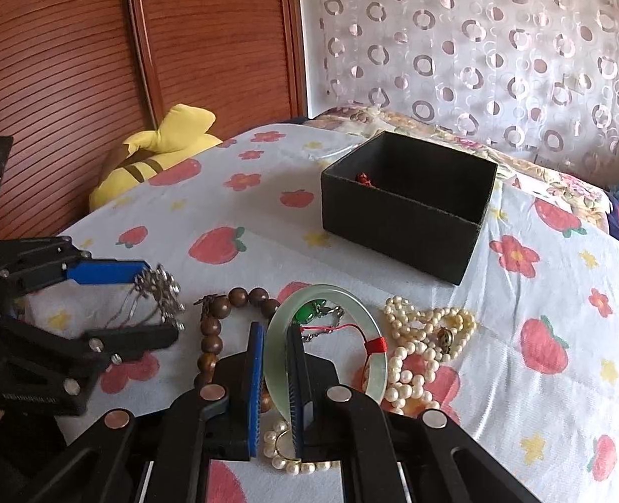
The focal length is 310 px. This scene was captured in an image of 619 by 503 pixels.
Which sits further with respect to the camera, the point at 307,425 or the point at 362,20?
the point at 362,20

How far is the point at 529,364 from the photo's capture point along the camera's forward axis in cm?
16.0

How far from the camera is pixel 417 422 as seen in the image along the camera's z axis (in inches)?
2.68

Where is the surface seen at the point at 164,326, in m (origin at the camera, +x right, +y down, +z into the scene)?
(-0.078, 0.041, 0.151)

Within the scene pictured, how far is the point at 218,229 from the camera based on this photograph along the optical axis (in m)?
0.279

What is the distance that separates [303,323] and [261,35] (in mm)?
1204

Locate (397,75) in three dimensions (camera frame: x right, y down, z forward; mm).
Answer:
(628, -1189, 1800)

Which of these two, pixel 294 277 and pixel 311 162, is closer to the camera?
pixel 294 277

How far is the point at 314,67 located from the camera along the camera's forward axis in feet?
6.756

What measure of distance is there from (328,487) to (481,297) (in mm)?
169

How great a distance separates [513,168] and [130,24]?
140.4 centimetres

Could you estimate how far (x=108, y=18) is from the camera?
51.7cm

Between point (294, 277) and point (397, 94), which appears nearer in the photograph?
point (294, 277)

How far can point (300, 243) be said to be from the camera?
26.0 cm

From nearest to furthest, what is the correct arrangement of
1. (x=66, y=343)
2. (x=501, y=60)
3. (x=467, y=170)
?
1. (x=66, y=343)
2. (x=467, y=170)
3. (x=501, y=60)

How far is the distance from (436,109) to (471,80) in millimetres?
340

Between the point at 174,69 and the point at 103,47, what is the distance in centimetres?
24.1

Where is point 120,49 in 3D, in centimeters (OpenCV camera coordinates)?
(-50.5, -57.3, 60.0)

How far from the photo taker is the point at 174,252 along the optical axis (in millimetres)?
256

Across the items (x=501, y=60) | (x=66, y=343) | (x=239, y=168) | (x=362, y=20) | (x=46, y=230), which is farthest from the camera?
(x=362, y=20)

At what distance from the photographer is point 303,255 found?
0.249 metres

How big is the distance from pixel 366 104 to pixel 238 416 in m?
2.314

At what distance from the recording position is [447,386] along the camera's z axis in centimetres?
15.7
